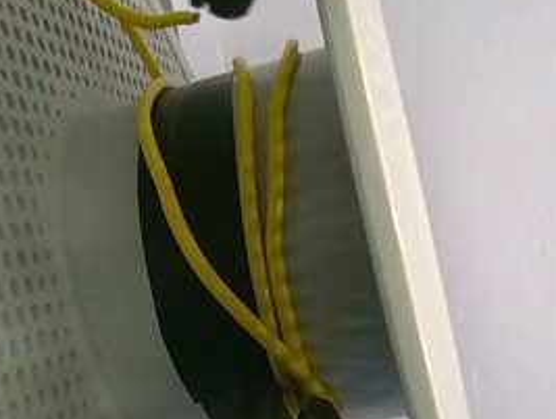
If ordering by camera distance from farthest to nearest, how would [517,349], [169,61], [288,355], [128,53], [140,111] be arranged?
[517,349]
[169,61]
[128,53]
[140,111]
[288,355]

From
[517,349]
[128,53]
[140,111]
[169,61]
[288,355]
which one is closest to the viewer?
[288,355]

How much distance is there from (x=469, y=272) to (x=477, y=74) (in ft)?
0.23

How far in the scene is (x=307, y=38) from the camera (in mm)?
308

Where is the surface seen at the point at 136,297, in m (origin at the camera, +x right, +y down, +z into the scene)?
(-0.028, 0.017, 0.159)

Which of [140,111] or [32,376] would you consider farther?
[140,111]

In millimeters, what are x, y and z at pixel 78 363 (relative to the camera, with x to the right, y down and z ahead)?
(-38, 29, 152)

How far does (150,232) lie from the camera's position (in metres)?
0.16

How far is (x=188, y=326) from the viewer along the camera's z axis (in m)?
0.16

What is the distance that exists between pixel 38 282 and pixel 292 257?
46 mm

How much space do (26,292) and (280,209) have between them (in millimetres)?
46

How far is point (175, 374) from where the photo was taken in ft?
0.53

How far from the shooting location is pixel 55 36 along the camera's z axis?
0.18m

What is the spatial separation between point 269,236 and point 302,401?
1.11 inches

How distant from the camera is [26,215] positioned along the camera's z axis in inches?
5.83

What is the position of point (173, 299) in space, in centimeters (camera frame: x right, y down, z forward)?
(-2.0, 1.7, 15.7)

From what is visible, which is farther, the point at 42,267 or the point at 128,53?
the point at 128,53

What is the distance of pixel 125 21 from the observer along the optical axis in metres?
0.20

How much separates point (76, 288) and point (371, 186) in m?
0.08

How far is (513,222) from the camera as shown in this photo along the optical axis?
0.29 meters

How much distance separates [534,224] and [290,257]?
0.17m

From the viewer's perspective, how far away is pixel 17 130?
153mm

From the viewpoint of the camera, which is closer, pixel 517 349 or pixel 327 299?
pixel 327 299
